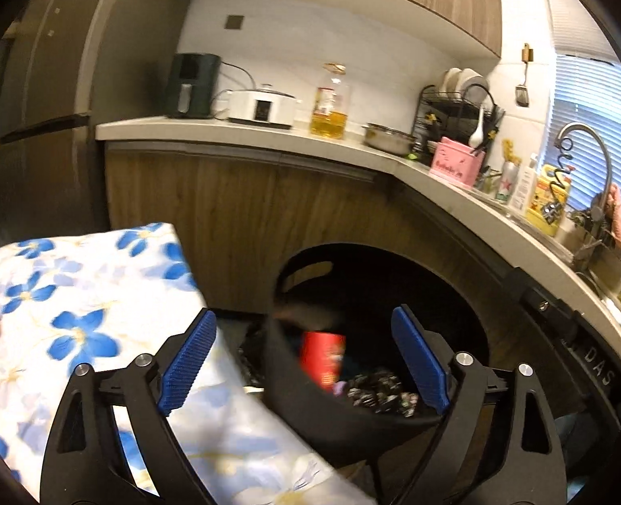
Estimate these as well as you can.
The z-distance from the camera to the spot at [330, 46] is 89.2 cm.
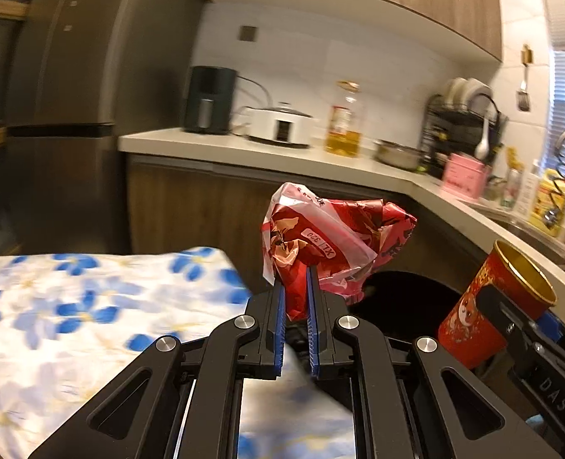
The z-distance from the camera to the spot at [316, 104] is 116.0 cm.
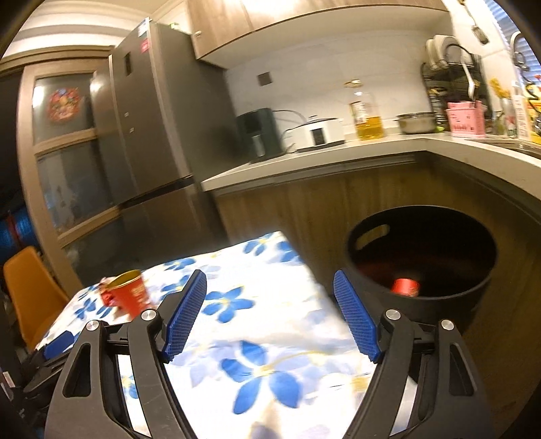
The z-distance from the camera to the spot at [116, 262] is 113.8 cm.
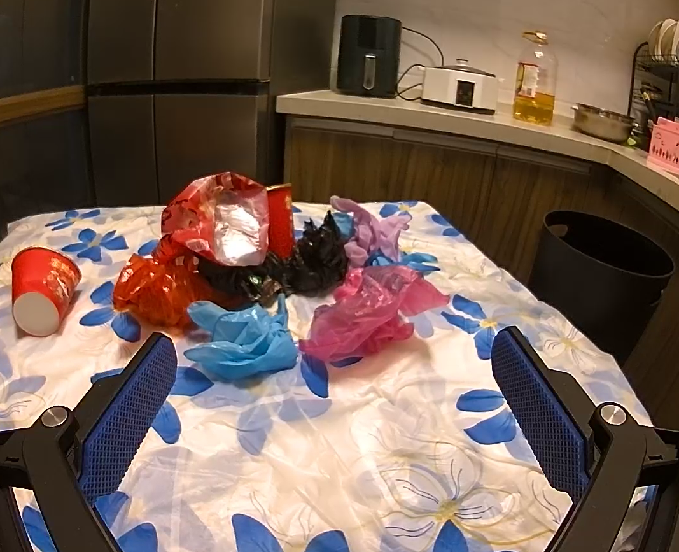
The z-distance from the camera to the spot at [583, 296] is 42.1 cm.
